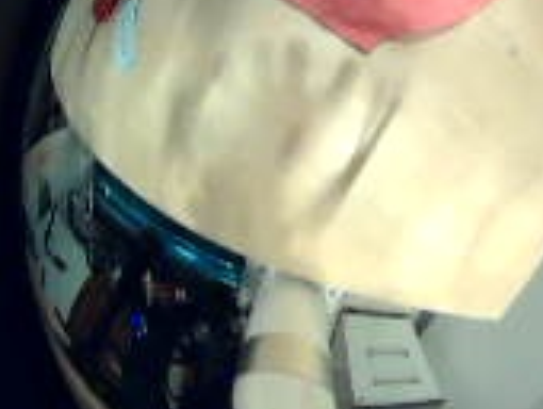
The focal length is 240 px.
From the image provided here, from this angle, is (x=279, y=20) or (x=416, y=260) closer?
(x=279, y=20)

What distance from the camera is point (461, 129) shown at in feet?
0.610

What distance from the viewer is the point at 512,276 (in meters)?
0.229

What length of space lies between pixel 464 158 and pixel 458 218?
0.255ft

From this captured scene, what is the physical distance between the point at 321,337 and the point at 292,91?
24.6 centimetres

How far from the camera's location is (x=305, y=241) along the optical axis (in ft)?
0.924

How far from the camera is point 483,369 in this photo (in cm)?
59.9

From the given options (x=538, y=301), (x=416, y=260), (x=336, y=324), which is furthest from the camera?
(x=336, y=324)

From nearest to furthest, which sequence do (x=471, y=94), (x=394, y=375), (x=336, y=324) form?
(x=471, y=94)
(x=394, y=375)
(x=336, y=324)

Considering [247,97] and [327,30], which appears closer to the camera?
[327,30]

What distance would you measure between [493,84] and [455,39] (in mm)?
67

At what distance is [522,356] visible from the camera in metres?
0.436

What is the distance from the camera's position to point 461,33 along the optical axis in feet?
0.500

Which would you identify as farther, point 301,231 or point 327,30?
point 301,231

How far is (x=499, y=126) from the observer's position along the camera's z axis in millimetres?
167

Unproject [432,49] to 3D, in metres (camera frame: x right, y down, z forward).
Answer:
(0.129, -0.154, 0.170)

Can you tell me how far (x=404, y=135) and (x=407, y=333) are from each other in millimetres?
1234

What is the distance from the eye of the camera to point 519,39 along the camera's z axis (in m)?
0.125

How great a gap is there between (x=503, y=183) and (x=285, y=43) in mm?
289

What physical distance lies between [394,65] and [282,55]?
4.19 inches

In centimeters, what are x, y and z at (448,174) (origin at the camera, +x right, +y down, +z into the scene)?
(17.9, -3.2, 20.7)

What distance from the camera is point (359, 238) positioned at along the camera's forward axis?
263 mm

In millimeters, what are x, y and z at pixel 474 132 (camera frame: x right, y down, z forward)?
(198, -79, 181)
